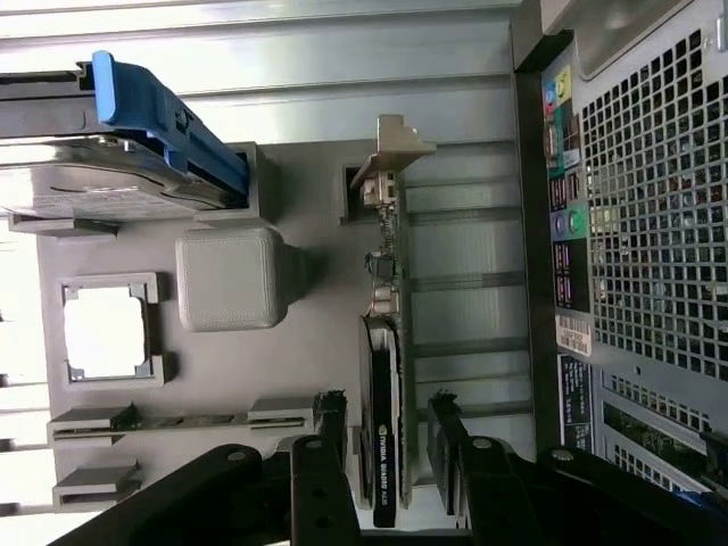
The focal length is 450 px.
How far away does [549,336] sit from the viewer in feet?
0.837

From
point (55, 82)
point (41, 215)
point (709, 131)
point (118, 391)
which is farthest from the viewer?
point (118, 391)

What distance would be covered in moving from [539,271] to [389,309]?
0.108m

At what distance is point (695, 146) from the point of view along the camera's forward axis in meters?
0.143

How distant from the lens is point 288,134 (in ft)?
0.877

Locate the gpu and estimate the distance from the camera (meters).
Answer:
[385,444], 0.192 meters

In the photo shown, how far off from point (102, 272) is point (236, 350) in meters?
0.091

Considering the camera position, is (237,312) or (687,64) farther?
(687,64)

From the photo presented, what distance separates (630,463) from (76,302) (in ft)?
1.005

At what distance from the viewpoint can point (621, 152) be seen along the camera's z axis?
187mm

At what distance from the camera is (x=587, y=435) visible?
0.842 feet

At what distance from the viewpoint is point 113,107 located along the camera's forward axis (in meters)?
0.103

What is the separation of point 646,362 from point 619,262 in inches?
1.69

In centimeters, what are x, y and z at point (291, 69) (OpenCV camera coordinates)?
(-4.3, -12.5, 26.6)

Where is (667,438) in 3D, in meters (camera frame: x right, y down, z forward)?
(0.128, 0.067, 0.186)

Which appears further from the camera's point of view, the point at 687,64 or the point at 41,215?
the point at 41,215

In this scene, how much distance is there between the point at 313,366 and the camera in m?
0.266

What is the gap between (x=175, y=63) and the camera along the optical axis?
0.267 metres

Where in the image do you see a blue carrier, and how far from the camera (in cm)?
(160,108), 11.8 cm
